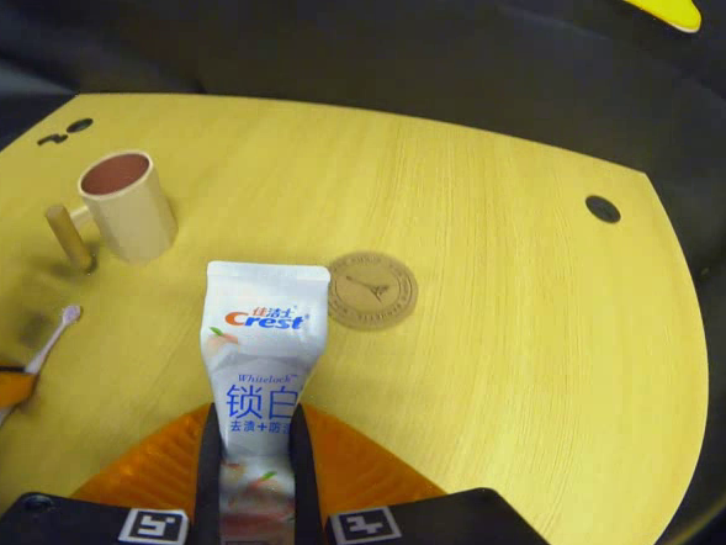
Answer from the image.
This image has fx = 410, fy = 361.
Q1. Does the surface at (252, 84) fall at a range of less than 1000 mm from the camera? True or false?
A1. True.

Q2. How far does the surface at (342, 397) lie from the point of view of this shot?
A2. 29.0 cm.

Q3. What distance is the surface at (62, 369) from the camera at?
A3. 26.1 cm.

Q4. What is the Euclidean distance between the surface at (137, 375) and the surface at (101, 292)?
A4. 11.1 cm.

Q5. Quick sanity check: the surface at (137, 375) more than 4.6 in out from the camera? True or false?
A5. True.

